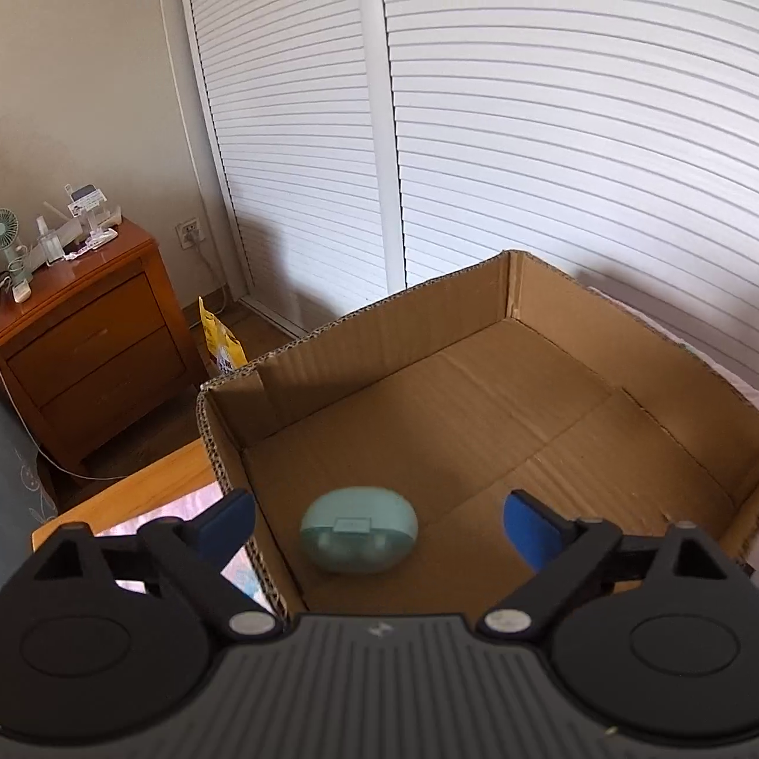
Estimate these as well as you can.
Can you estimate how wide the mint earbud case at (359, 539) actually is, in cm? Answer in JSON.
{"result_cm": 5.9}

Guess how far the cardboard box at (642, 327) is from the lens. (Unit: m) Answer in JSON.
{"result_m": 0.232}

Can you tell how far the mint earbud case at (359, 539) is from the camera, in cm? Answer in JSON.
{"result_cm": 20.1}

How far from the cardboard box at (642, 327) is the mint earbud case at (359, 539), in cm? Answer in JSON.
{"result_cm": 20.7}

